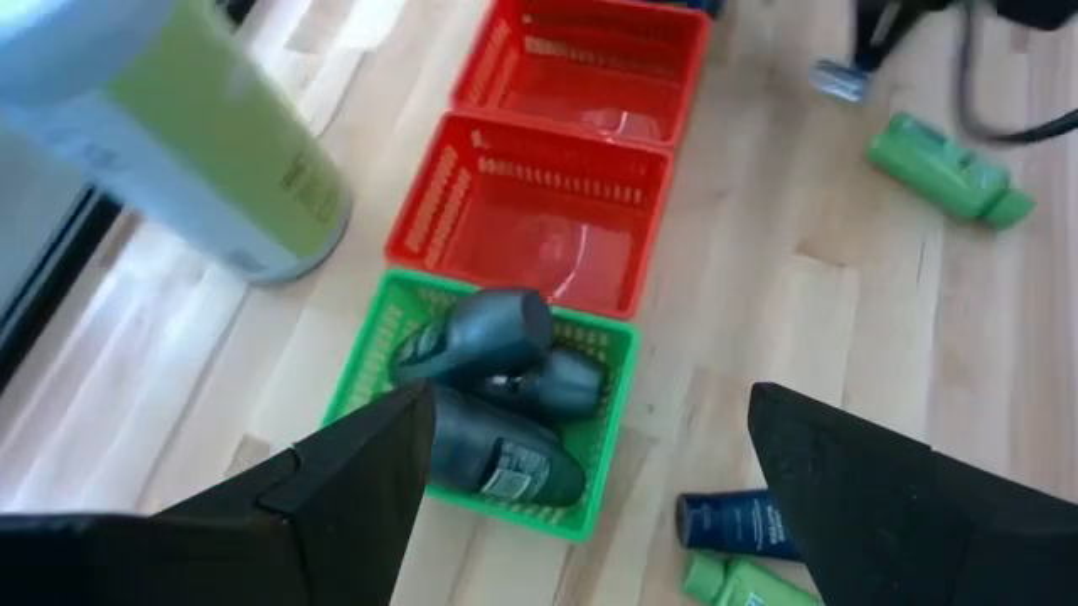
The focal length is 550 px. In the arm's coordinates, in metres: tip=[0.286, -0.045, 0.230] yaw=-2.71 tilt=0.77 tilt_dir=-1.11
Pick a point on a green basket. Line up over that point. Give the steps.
Green basket: pixel (610, 364)
Where the gripper would land: (578, 494)
Error right in the picture ≈ 0.020 m
Error up in the picture ≈ 0.070 m
Picture right, in the arm's axes = (cos(yaw), sin(yaw)) = (cos(-2.71), sin(-2.71)) = (-0.908, -0.418)
Picture up, in the arm's axes = (-sin(yaw), cos(yaw)) = (0.418, -0.908)
Move = error right · picture right + error up · picture up = 0.020 · (-0.908, -0.418) + 0.070 · (0.418, -0.908) = (0.011, -0.072) m
Goal = tip + move = (0.286, -0.045) + (0.011, -0.072) = (0.297, -0.117) m
Length of the move = √(0.011² + (-0.072)²) = 0.073 m
Lined up before moving (within 0.02 m)? 0.073 ≥ 0.02, so no
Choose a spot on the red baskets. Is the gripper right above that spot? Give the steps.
Red baskets: pixel (556, 219)
Where the gripper would land: (578, 494)
Error right in the picture ≈ -0.009 m
Error up in the picture ≈ 0.185 m
Picture right, in the arm's axes = (cos(yaw), sin(yaw)) = (cos(-2.71), sin(-2.71)) = (-0.908, -0.418)
Picture up, in the arm's axes = (-sin(yaw), cos(yaw)) = (0.418, -0.908)
Move = error right · picture right + error up · picture up = -0.009 · (-0.908, -0.418) + 0.185 · (0.418, -0.908) = (0.086, -0.164) m
Goal = tip + move = (0.286, -0.045) + (0.086, -0.164) = (0.372, -0.209) m
Length of the move = √(0.086² + (-0.164)²) = 0.185 m
Lined up (within 0.02 m)? 0.185 ≥ 0.02, so no
